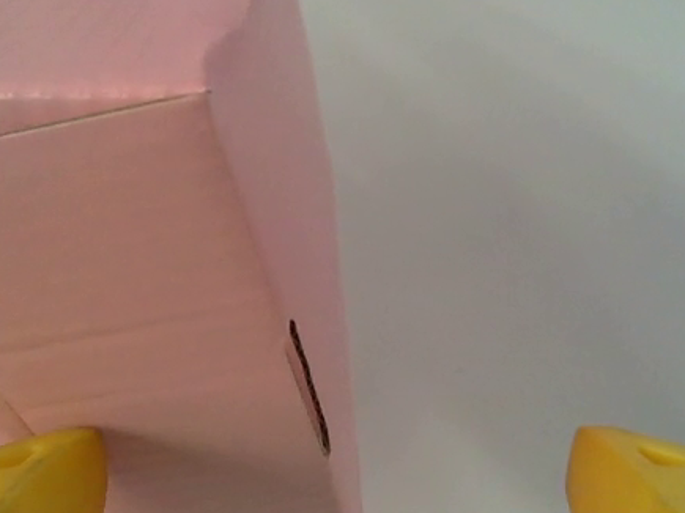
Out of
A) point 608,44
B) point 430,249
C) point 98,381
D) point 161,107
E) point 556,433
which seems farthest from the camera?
point 608,44

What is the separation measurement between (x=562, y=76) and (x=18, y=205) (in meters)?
0.39

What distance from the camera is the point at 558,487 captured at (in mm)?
263

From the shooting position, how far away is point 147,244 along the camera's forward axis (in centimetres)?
7.5

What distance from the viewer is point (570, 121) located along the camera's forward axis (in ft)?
1.22

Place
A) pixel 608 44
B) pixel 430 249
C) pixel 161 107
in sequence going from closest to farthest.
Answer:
pixel 161 107 < pixel 430 249 < pixel 608 44

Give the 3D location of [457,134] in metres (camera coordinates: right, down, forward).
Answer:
(0.072, -0.077, 0.382)

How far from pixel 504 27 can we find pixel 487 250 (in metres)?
0.19

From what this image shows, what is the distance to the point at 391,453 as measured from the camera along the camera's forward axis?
0.28m

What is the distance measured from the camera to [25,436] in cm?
9.2

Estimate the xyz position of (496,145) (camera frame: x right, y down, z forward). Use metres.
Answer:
(0.094, -0.068, 0.371)

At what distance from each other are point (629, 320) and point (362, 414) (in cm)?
13.5

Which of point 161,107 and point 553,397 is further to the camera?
point 553,397

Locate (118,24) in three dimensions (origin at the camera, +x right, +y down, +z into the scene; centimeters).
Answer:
(-3.1, -3.2, 8.2)

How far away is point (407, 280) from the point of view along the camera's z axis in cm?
33.0

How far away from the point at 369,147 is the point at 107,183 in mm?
328

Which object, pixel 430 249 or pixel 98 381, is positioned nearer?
pixel 98 381

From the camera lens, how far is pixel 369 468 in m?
0.28

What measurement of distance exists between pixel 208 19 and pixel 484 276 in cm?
26.2

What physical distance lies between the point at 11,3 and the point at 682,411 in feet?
0.94

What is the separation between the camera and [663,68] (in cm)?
38.2

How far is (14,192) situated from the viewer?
0.07 meters

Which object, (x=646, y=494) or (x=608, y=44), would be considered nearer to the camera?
(x=646, y=494)
